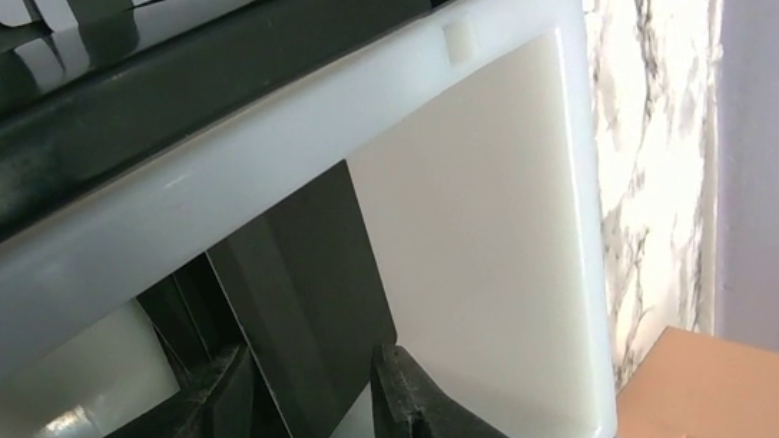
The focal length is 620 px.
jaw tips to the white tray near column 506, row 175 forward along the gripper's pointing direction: 1.8 cm
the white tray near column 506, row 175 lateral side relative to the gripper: right
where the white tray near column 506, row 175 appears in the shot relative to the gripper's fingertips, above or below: above
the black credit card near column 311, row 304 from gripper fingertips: 2.1 cm
